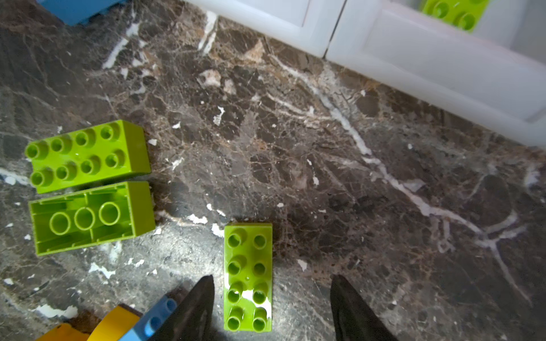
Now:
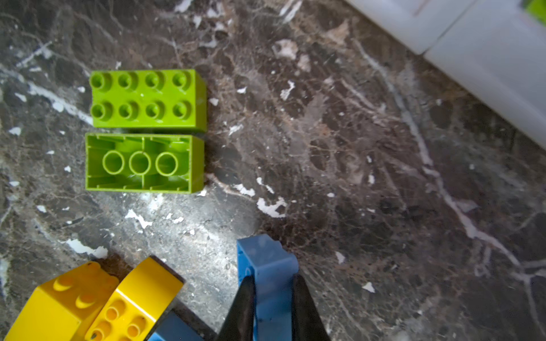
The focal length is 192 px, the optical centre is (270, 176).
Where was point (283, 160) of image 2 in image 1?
[228, 182]
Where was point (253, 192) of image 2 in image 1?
[206, 219]
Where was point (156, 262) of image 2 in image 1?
[126, 310]
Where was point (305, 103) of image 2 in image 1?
[237, 124]
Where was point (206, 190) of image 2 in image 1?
[160, 228]
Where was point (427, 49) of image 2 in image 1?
[325, 52]
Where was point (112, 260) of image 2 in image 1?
[83, 317]
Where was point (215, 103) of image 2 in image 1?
[154, 143]
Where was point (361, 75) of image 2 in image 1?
[285, 85]
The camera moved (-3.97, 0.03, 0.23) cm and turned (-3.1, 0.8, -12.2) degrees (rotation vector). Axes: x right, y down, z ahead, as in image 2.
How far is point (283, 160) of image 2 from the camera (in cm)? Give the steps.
Same point in image 1: (228, 182)
Lens distortion: small
Without the rotation = (228, 182) rotated by (3.1, -0.8, 12.2) degrees = (226, 162)
Disparity in x = 226 - 283 = -57 px
Pixels from centre = 226 - 270 = -44 px
Depth = (focal length × move right - pixels from centre × move ahead) / disparity = (192 × (-3.97) - (-44) × 0.23) / (-57) = (-762.24 - (-10.12)) / (-57) = -752.12 / (-57) = 13.2 cm
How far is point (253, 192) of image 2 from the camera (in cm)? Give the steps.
Same point in image 1: (206, 219)
Lens distortion: small
Without the rotation = (206, 219) rotated by (3.1, -0.8, 12.2) degrees = (197, 194)
Disparity in x = 197 - 253 = -56 px
Pixels from centre = 197 - 270 = -73 px
Depth = (focal length × move right - pixels from centre × move ahead) / disparity = (192 × (-3.97) - (-73) × 0.23) / (-56) = (-762.24 - (-16.79)) / (-56) = -745.45 / (-56) = 13.3 cm
